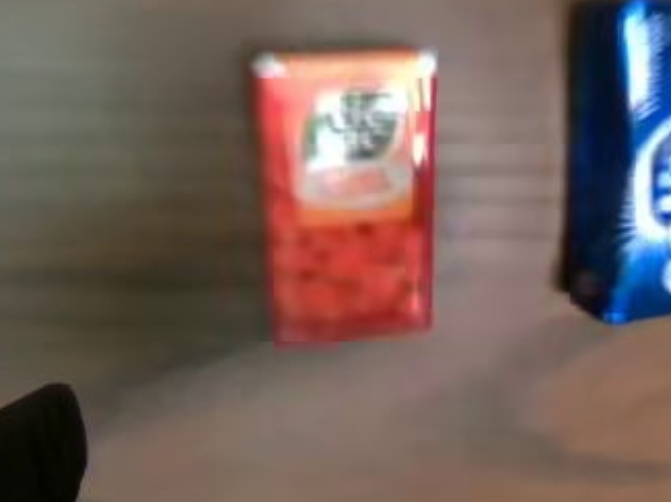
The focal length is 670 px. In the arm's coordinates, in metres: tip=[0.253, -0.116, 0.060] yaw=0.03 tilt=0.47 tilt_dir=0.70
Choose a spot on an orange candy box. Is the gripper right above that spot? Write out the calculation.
Orange candy box: at (346, 194)
Going straight down, the gripper lands at: (308, 295)
Error right in the picture ~ 0.009 m
Error up in the picture ~ 0.024 m
Picture right, in the arm's axes = (cos(yaw), sin(yaw)) = (cos(0.03), sin(0.03)) = (1.000, 0.030)
Picture up, in the arm's axes = (-sin(yaw), cos(yaw)) = (-0.030, 1.000)
Move = error right * picture right + error up * picture up = 0.009 * (1.000, 0.030) + 0.024 * (-0.030, 1.000) = (0.008, 0.024) m
Target = tip + move = (0.253, -0.116) + (0.008, 0.024) = (0.261, -0.092) m
Distance to move = sqrt(0.008**2 + 0.024**2) = 0.025 m
Lined up (within 0.02 m)? 0.025 >= 0.02, so no
